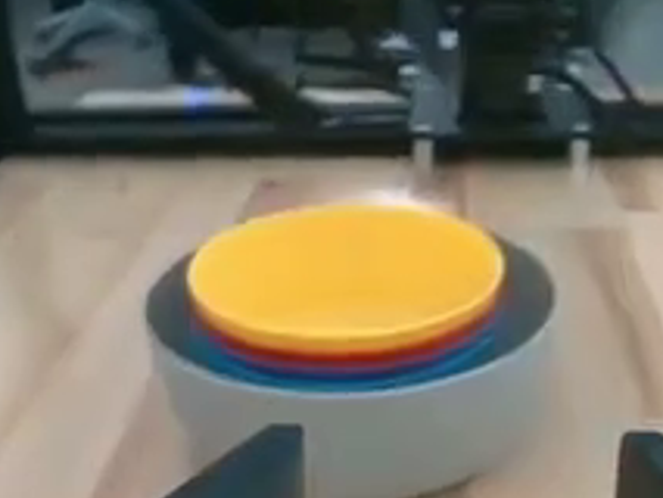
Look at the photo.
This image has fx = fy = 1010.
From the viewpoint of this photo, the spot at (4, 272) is 57 centimeters away.
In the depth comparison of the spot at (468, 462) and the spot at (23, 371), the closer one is the spot at (468, 462).
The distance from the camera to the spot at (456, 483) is 36 centimeters.
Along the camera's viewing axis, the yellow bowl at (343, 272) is 41 centimeters out.
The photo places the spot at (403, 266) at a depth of 40 centimeters.
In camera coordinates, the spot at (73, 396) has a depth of 44 centimeters.
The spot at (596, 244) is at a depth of 56 centimeters.
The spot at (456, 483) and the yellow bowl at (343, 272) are 10 centimeters apart.
